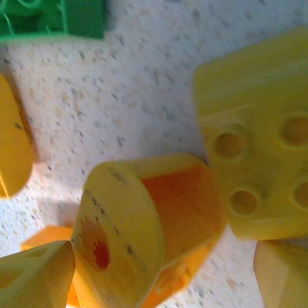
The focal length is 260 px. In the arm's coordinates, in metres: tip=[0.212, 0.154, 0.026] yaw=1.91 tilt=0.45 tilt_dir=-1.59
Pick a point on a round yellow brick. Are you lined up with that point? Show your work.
Round yellow brick: pixel (147, 222)
Spot straight below the gripper: (163, 253)
Gap right in the picture ≈ 0.004 m
Gap up in the picture ≈ 0.025 m
Picture right, in the arm's axes = (cos(yaw), sin(yaw)) = (cos(1.91), sin(1.91)) = (-0.333, 0.943)
Picture up, in the arm's axes = (-sin(yaw), cos(yaw)) = (-0.943, -0.333)
Move = gap right × picture right + gap up × picture up = 0.004 × (-0.333, 0.943) + 0.025 × (-0.943, -0.333) = (-0.025, -0.005) m
Goal = tip + move = (0.212, 0.154) + (-0.025, -0.005) = (0.187, 0.149) m
Distance to move = √((-0.025)² + (-0.005)²) = 0.025 m
Lined up (within 0.02 m)? 0.025 ≥ 0.02, so no
